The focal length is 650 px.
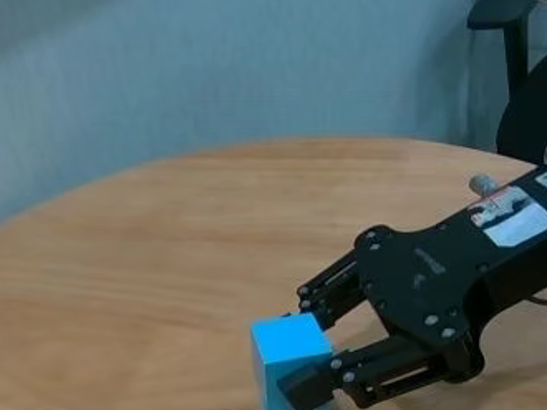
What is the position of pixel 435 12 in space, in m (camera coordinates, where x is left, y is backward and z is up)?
(-0.277, -1.228, 0.332)

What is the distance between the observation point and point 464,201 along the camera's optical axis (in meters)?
0.456

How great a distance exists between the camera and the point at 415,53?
120.0 cm

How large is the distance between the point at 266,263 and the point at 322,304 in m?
0.124

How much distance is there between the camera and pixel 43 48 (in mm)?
564

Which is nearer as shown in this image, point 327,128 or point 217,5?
point 217,5

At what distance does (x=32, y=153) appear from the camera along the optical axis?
570 millimetres

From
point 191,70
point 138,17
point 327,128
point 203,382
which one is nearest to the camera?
point 203,382

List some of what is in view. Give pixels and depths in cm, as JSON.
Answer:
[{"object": "dark chair", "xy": [546, 93], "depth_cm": 123.3}]

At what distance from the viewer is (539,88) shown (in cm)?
125.4

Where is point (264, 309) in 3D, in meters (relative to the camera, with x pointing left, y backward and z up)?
(0.006, -0.397, -0.064)

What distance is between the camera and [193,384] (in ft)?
1.165

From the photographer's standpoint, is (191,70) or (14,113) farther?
(191,70)

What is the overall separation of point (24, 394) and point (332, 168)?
28.4 cm

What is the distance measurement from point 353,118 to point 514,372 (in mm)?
757

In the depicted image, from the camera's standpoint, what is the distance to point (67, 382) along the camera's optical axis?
37.0cm

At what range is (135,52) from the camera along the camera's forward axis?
2.144ft

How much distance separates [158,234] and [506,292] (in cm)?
27.7
